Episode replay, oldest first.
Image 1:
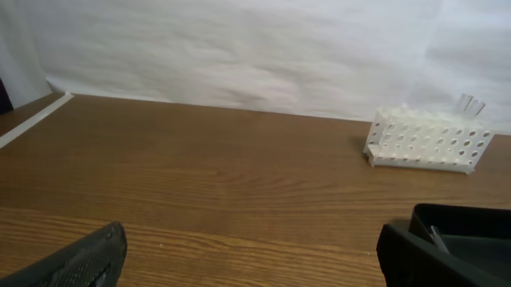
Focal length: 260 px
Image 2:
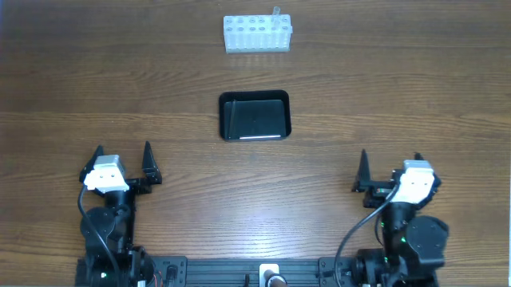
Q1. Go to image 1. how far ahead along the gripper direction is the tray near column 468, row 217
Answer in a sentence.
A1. That'd be 19.0 cm.

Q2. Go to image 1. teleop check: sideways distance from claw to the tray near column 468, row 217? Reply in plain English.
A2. Roughly 25.9 cm to the right for the tray near column 468, row 217.

